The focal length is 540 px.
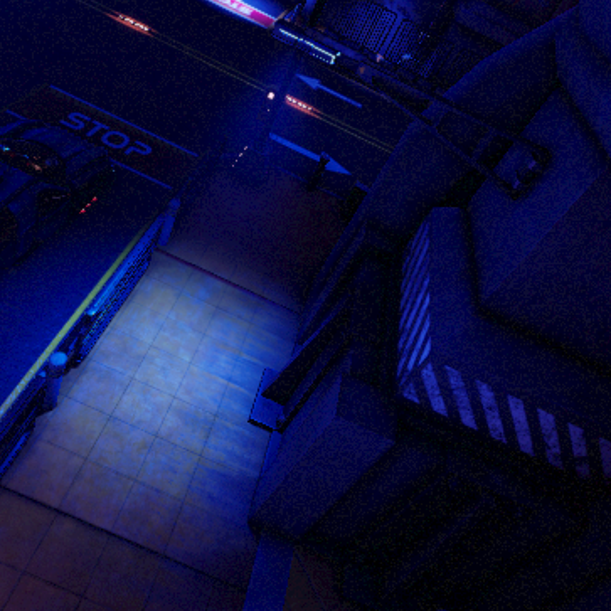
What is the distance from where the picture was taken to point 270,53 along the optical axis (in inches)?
796

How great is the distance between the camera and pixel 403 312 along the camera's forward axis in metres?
7.32

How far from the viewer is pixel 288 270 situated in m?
11.7

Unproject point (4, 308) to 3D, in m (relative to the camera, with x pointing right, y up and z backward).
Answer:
(-4.79, -0.01, -8.46)

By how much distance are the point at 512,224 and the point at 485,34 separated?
18.6 metres

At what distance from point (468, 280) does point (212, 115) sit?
37.0 ft

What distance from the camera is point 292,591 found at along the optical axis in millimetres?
7524

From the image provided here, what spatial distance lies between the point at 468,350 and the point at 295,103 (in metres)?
14.4

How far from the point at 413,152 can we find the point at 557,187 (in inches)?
125

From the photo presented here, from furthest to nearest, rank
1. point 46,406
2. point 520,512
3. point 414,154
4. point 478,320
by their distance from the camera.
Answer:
point 414,154 > point 46,406 > point 520,512 > point 478,320

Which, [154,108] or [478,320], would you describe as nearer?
[478,320]

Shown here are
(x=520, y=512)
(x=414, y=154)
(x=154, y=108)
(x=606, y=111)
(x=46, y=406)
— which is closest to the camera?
(x=606, y=111)

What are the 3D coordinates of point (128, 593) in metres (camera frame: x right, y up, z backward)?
(-2.07, -3.27, -6.71)

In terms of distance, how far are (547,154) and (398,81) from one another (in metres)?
1.77

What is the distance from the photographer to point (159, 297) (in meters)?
9.68

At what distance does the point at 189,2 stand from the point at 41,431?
19.3 m

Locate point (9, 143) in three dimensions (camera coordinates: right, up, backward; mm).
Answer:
(-4975, 2729, -8557)

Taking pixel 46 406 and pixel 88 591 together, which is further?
pixel 46 406

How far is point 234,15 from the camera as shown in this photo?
70.5 ft

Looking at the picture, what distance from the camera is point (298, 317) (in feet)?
35.6

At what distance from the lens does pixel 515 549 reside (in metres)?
7.27

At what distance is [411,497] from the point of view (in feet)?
22.7

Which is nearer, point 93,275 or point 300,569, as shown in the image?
point 300,569
